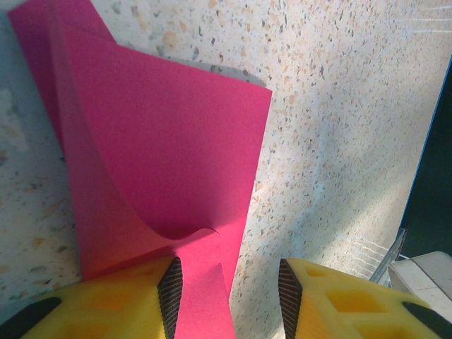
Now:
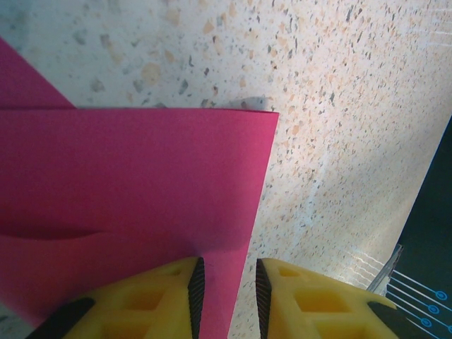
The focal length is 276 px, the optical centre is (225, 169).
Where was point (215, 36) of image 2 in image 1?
[218, 10]
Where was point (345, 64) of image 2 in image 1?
[330, 40]
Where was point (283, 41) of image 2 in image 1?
[274, 16]
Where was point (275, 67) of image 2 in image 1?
[269, 40]
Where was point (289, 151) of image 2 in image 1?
[287, 119]
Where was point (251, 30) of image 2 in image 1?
[246, 6]
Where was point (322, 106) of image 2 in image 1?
[313, 79]
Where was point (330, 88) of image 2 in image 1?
[319, 62]
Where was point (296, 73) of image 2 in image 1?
[288, 46]
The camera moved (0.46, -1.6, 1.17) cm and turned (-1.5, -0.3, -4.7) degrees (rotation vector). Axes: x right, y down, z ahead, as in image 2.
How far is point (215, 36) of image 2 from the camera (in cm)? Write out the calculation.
In image 1: (218, 10)
Lens distortion: small
Corrected for the turn = (218, 10) rotated by (1.5, 0.3, 4.7) degrees = (233, 0)
Shift in y = 0 - 36 = -36 px
Pixels from centre = 0 - 169 = -169 px
Depth = (focal length * move down - pixels from centre * move ahead) / shift = (276 * (-1.6) - (-169) * 1.17) / (-36) = (-441.6 - (-197.73)) / (-36) = -243.87 / (-36) = 6.8 cm
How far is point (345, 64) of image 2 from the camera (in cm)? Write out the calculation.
In image 1: (330, 40)
Lens distortion: small
Corrected for the turn = (330, 40) rotated by (1.5, 0.3, 4.7) degrees = (344, 40)
Shift in y = 40 - 64 = -24 px
Pixels from centre = 40 - 169 = -129 px
Depth = (focal length * move down - pixels from centre * move ahead) / shift = (276 * (-1.6) - (-129) * 1.17) / (-24) = (-441.6 - (-150.93)) / (-24) = -290.67 / (-24) = 12.1 cm
